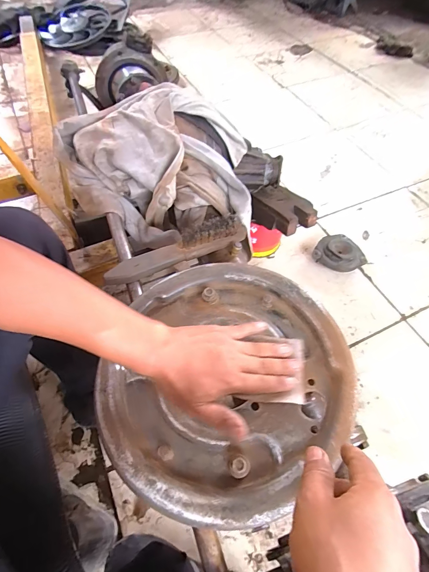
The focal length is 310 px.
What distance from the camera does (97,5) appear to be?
4.647 feet

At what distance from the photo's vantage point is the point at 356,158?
1.141 meters

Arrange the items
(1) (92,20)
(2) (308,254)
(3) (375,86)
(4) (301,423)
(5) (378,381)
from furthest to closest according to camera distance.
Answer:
(1) (92,20) → (3) (375,86) → (2) (308,254) → (5) (378,381) → (4) (301,423)

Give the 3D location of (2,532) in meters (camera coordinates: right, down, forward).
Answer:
(-0.263, 0.306, 0.388)

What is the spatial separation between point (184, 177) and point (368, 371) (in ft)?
1.986

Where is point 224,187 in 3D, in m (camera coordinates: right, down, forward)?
(0.017, -0.178, 0.562)

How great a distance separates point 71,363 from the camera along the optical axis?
0.515 meters

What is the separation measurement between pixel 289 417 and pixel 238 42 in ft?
6.123

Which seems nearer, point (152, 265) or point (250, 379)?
point (250, 379)

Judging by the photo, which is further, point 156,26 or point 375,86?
point 156,26

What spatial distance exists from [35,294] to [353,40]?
1.854m

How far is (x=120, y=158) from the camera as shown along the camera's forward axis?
0.527 m

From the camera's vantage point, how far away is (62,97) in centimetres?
130.6

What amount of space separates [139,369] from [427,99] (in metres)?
1.607

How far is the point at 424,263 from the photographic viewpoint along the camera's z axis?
892 millimetres

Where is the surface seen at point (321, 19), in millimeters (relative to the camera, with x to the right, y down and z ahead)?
(555, -1384, 1624)

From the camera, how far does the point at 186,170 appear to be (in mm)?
546

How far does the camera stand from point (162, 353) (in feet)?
1.037

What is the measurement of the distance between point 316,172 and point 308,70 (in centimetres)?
67.2

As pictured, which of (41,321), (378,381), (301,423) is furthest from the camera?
(378,381)

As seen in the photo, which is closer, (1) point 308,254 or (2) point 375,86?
(1) point 308,254

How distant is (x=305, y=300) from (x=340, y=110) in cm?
118.0

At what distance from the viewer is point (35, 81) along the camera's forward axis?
1.106m
